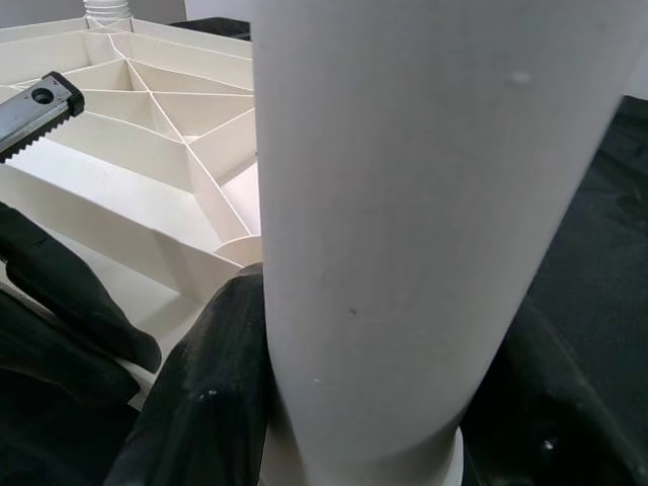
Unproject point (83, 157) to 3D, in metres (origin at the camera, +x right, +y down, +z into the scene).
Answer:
(-0.158, -0.052, 0.268)

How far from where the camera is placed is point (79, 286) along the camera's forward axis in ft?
0.388

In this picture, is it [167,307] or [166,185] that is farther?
[166,185]

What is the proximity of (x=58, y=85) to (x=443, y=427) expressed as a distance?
135 millimetres

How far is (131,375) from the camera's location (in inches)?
4.63

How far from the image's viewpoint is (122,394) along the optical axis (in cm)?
11.6

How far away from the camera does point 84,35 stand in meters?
0.423

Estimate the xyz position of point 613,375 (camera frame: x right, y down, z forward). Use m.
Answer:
(0.121, 0.058, 0.168)

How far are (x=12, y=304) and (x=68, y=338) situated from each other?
0.016 meters

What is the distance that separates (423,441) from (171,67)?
43.3cm

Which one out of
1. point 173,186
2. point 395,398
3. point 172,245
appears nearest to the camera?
point 395,398

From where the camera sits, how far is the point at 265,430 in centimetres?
6.4

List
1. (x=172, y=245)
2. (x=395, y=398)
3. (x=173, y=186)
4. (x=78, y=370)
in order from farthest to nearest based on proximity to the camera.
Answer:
(x=173, y=186)
(x=172, y=245)
(x=78, y=370)
(x=395, y=398)

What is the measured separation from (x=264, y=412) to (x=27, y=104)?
0.113m

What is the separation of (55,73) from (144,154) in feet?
0.464

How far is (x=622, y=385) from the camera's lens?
0.165 metres

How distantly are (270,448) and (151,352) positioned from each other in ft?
0.253

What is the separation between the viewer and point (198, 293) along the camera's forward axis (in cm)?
17.5

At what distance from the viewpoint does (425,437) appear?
0.059 m

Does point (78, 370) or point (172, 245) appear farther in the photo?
point (172, 245)

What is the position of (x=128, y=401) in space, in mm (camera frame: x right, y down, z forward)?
(-58, 50, 121)

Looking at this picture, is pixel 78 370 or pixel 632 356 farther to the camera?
pixel 632 356

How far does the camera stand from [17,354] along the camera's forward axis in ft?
0.340
